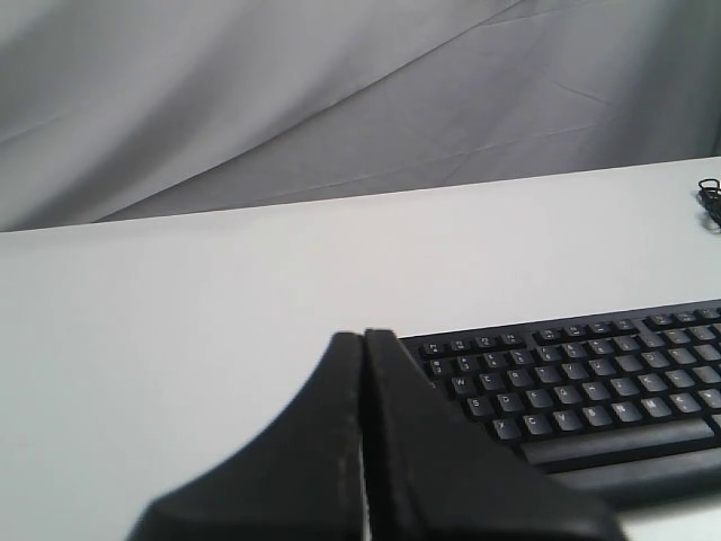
[INFO] pixel column 504, row 135 distance from viewpoint: 1025 mm
[INFO] pixel column 314, row 223 distance from viewpoint: 602 mm
[INFO] pixel column 170, row 336 distance from viewpoint: 454 mm
